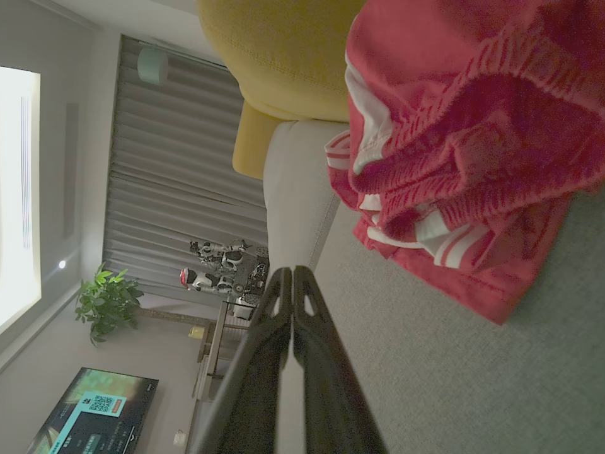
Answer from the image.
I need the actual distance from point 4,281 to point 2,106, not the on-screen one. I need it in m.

1.51 m.

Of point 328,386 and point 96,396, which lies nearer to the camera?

Point 328,386.

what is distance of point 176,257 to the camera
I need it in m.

4.08 m.

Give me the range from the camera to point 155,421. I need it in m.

2.48 m.

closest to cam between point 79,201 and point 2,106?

Point 2,106.

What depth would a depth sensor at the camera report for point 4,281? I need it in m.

2.59 m.

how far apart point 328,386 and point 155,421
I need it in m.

3.19 m.

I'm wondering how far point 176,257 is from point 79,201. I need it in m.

1.32 m.

